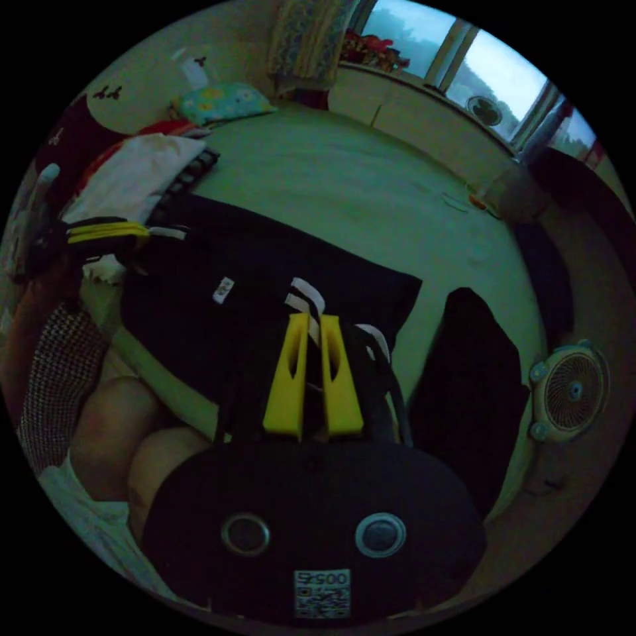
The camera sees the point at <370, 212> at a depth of 39.6 centimeters.
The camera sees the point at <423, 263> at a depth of 36.9 centimeters.
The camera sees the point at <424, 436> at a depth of 22.7 centimeters.
